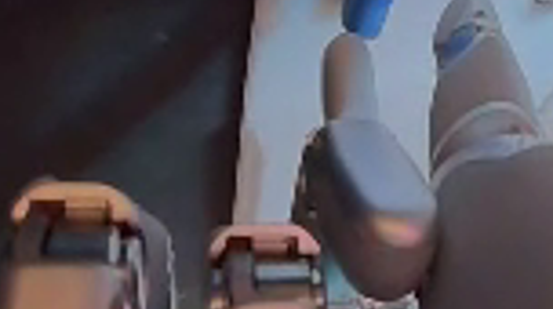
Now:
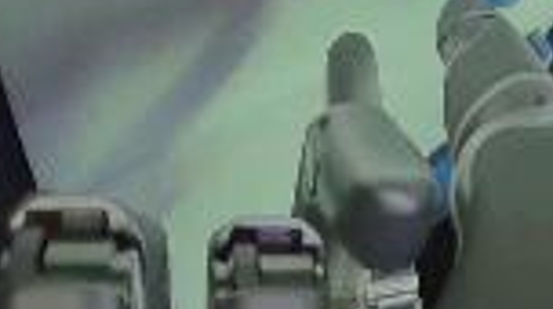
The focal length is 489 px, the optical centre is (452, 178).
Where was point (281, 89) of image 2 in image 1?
[427, 70]
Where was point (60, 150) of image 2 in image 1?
[269, 68]
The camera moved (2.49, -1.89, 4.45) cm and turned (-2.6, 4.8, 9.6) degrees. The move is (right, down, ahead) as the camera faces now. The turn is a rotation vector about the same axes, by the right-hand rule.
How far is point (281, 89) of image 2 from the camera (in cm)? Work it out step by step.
Same point in image 1: (427, 70)
Lens distortion: too large to triangulate
Depth ~ 16.8 cm
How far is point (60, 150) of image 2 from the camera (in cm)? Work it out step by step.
Same point in image 1: (269, 68)
Lens distortion: too large to triangulate
Depth ~ 10.5 cm
